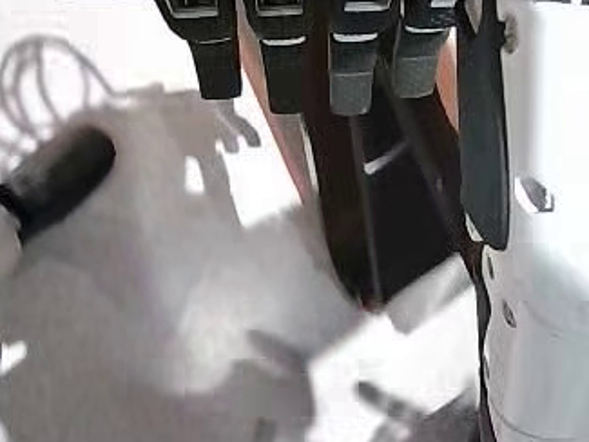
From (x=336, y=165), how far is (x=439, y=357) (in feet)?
0.909

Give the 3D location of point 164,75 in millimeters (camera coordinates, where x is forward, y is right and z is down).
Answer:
(570, -128, -144)

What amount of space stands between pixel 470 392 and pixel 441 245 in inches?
9.25

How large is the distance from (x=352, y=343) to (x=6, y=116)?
1.310 feet

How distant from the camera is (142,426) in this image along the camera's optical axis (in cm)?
57.6

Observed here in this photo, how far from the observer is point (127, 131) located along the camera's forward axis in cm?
56.4

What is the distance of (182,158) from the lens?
1.896 feet

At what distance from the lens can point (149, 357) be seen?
576 millimetres

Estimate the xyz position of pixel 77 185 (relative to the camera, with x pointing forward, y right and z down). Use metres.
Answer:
(0.525, -0.191, -0.033)

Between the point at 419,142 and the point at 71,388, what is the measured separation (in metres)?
0.408

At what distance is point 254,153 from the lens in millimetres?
596

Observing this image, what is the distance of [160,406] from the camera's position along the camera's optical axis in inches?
22.84

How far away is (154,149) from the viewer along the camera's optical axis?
0.571m

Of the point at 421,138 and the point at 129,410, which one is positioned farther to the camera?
the point at 129,410

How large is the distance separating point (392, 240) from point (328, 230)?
0.122m

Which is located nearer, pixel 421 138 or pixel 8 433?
pixel 421 138

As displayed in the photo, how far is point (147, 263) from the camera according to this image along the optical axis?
0.573 m

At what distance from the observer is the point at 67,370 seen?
22.01 inches

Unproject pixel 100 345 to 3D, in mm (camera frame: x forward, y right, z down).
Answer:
(565, -176, 111)

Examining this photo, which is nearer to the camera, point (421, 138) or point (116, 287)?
point (421, 138)

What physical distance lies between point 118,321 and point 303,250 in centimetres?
18.8
